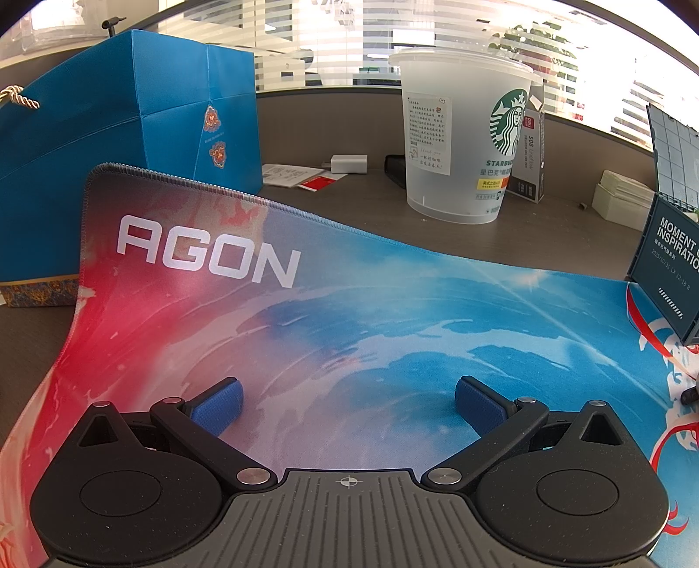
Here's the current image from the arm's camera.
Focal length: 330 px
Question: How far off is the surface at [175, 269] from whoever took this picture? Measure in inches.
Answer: approximately 8 in

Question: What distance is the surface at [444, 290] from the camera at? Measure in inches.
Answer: approximately 9 in

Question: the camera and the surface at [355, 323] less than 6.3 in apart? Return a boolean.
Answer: false

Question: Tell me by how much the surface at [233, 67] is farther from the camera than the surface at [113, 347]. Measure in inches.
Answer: approximately 4 in

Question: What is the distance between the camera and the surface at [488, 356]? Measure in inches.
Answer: approximately 7 in

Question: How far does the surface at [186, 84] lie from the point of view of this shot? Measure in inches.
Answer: approximately 7 in

